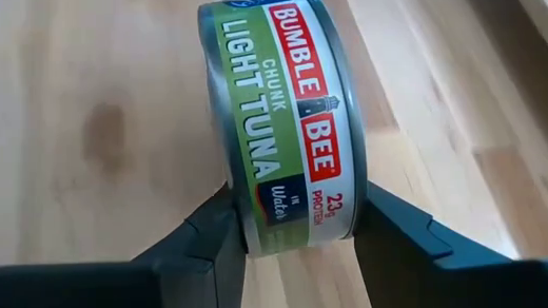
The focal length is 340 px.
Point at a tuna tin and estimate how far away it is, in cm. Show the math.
Location: (284, 106)
Edges: (222, 133), (357, 103)
Size in pixels = sqrt((357 - 222)**2 + (133 - 103)**2) = 138 px
Actual size ~ 3.3 cm
Depth = focal length * actual size / size in pixels = 340 * 3.3 / 138 = 8.1 cm
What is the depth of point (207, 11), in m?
0.090
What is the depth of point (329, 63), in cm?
8.2
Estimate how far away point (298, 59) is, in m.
0.081
